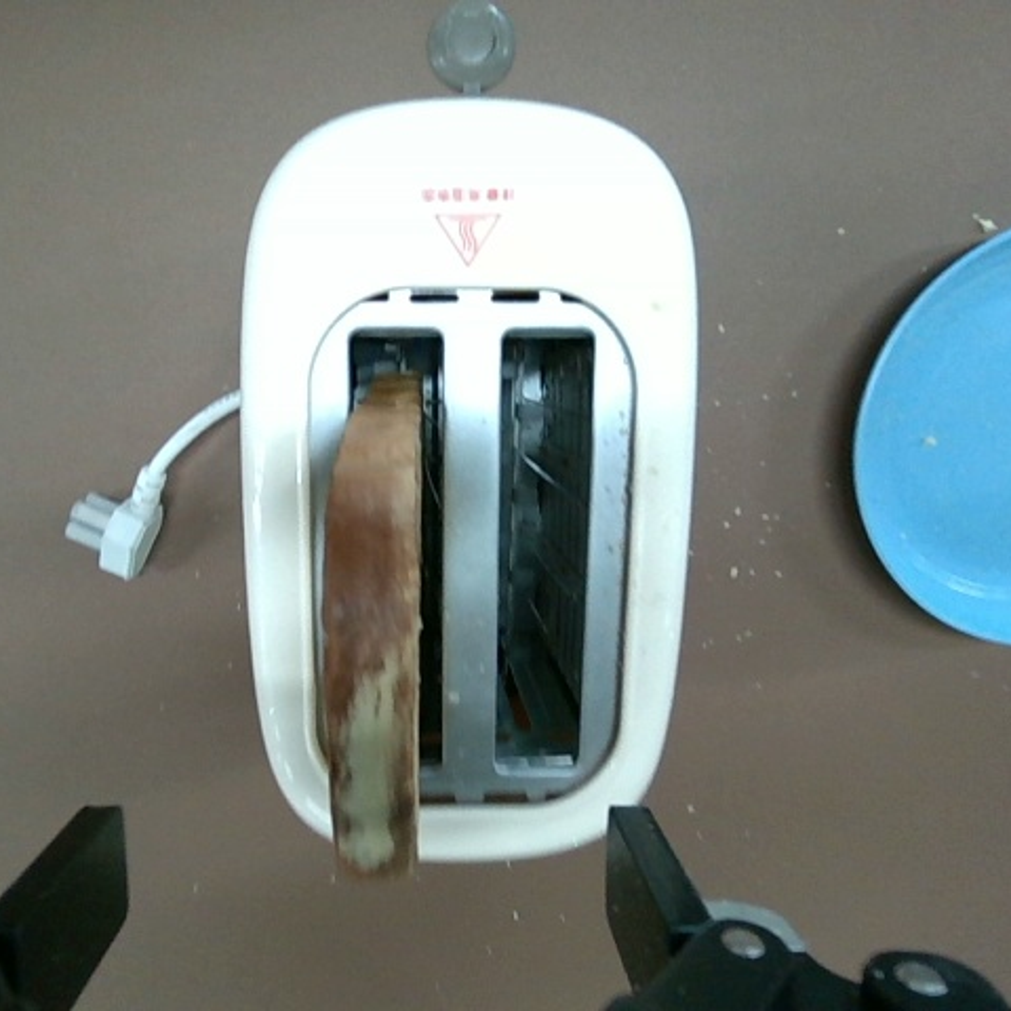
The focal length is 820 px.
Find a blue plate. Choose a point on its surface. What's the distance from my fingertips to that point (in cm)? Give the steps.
Where the fingertips would meet: at (368, 823), depth: about 16.4 cm
Blue plate: at (972, 422), depth: about 37.7 cm
Forward = object depth - fingertip depth = 37.7 - 16.4 = 21.3 cm
Right of the fingertips: about 26.8 cm
Down from the fingertips: about -10.6 cm
Distance = sqrt(forward^2 + right^2 + down^2) = sqrt(21.3^2 + 26.8^2 + (-10.6)^2) = 35.8 cm
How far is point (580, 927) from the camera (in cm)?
43.3
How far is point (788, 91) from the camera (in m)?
0.357
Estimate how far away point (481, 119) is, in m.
0.209
